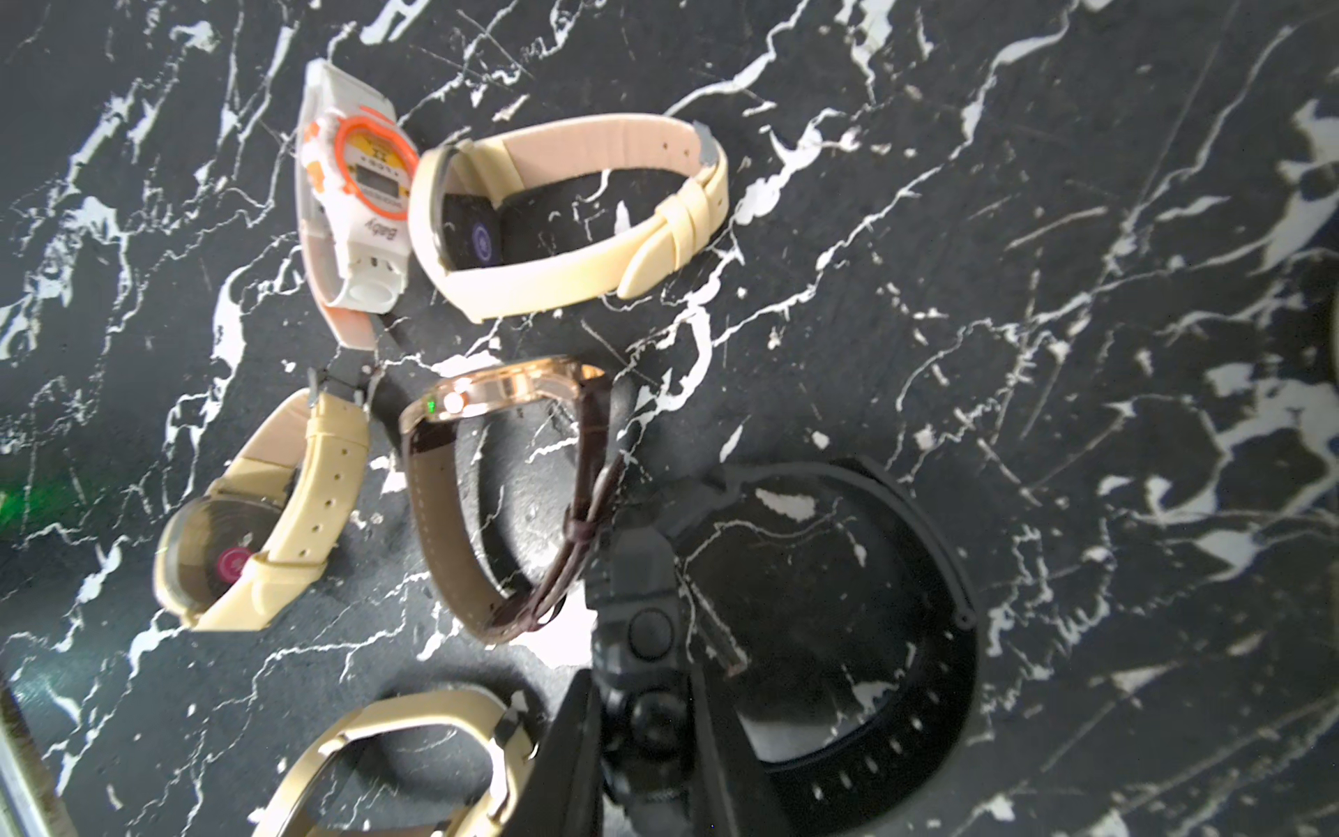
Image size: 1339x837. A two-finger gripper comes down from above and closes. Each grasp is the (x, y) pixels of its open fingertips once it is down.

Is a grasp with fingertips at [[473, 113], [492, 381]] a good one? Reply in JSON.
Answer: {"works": false, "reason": "blocked"}

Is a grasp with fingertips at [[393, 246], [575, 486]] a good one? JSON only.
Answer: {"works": false, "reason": "slips"}

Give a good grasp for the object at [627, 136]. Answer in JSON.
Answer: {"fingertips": [[466, 130], [696, 333]]}

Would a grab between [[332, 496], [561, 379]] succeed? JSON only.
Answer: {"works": false, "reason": "finger_hits_object"}

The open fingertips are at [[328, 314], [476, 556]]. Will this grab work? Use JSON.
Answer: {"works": false, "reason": "slips"}

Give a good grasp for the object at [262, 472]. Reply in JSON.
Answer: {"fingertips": [[252, 414], [378, 594]]}

